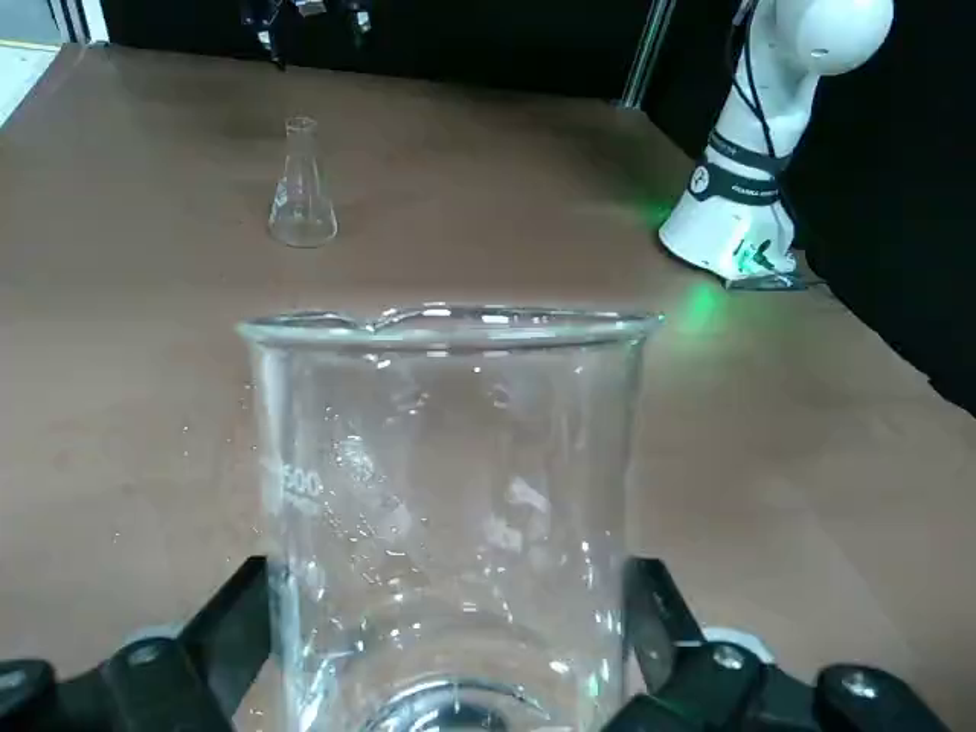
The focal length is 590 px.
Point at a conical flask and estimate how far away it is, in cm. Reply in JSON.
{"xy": [302, 200], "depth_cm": 73.9}
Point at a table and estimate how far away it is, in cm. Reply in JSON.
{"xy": [139, 351], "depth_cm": 57.8}
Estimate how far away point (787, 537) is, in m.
0.554
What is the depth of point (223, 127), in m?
0.965
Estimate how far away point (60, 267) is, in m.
0.645
